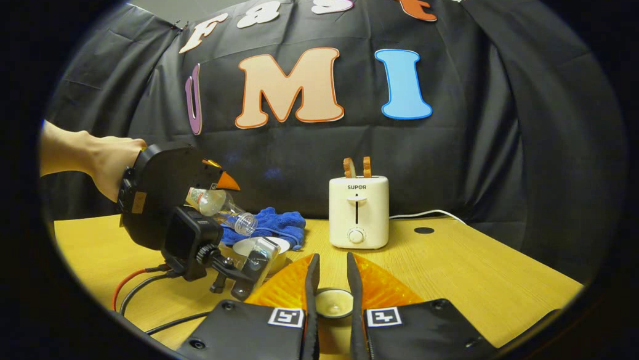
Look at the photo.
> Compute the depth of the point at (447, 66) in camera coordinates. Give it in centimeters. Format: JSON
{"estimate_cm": 47}
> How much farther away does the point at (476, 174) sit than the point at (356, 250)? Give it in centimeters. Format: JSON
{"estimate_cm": 9}
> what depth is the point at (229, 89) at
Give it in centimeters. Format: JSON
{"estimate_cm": 62}
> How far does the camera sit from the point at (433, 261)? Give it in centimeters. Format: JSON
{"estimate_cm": 29}
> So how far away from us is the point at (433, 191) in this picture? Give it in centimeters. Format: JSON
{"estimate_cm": 55}
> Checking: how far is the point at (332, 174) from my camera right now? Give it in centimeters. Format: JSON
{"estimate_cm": 63}
